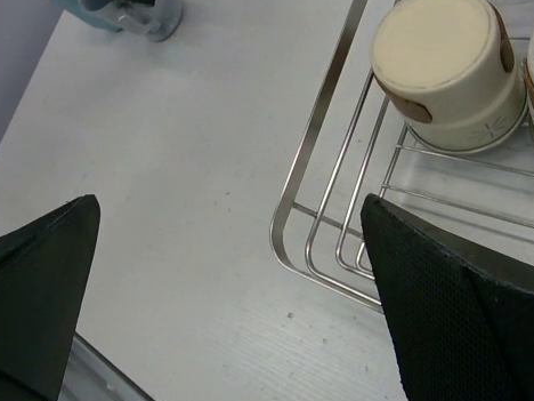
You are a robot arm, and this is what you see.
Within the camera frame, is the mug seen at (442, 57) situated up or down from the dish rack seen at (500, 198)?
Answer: up
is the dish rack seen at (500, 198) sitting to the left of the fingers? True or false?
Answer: false
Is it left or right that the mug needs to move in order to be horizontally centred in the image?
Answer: left
